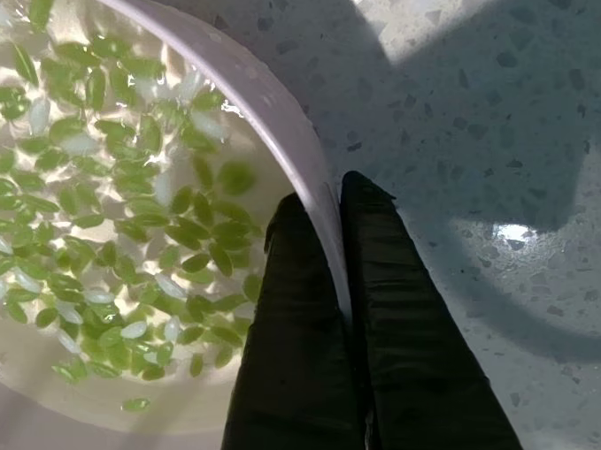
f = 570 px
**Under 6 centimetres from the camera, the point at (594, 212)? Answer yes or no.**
No

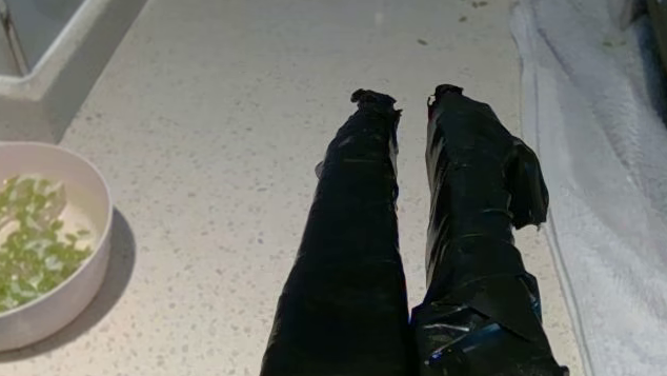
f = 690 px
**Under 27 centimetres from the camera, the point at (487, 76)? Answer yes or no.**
No

